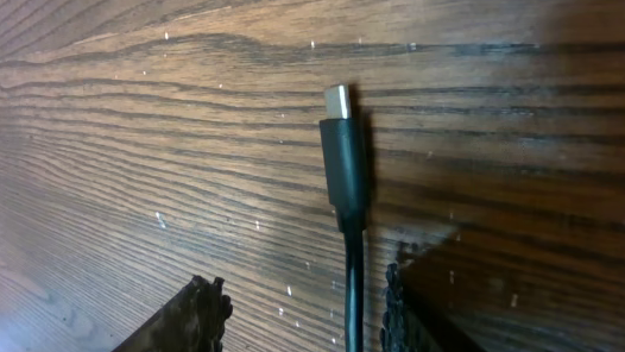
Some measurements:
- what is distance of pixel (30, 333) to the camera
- about 0.373 metres
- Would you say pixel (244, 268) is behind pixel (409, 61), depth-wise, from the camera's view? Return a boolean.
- true
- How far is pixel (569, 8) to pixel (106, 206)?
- about 0.189 metres
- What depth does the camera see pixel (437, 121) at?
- about 0.079 metres
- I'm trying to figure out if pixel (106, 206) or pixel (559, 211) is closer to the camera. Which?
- pixel (559, 211)
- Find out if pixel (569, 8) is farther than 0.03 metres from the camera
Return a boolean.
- true
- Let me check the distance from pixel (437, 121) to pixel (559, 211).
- about 0.027 metres
